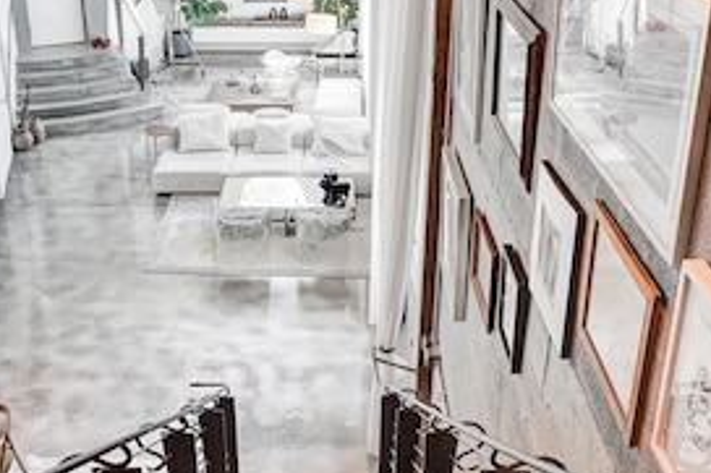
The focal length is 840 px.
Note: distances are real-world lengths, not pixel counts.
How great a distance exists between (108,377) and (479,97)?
4.01 m

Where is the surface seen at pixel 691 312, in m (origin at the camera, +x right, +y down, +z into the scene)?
(0.54, 0.12, 1.41)

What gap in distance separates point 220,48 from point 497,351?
40.5 feet

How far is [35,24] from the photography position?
12.0 metres

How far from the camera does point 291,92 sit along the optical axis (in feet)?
38.5

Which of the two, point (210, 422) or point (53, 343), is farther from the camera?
point (53, 343)

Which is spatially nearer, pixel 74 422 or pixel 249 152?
pixel 74 422

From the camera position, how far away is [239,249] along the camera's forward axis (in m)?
7.84

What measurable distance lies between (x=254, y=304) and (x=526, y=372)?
15.2 feet

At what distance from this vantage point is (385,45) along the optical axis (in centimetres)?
501

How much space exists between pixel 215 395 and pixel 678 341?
2.45 metres

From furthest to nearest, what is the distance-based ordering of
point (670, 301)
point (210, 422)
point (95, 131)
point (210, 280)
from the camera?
point (95, 131), point (210, 280), point (210, 422), point (670, 301)

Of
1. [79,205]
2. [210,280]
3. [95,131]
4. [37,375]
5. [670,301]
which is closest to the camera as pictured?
[670,301]

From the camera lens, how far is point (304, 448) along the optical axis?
5.63 meters

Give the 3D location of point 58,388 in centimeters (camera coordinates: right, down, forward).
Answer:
(-213, 107, 597)

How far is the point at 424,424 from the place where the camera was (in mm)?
3210

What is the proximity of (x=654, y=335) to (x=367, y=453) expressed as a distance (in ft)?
13.9

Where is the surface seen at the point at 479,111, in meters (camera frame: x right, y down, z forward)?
(0.46, -0.48, 3.15)

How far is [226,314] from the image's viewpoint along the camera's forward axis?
6.91 m

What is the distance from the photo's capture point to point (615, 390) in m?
1.76

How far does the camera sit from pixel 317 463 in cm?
552

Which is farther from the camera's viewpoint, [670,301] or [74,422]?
[74,422]

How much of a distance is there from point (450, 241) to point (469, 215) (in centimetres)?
53
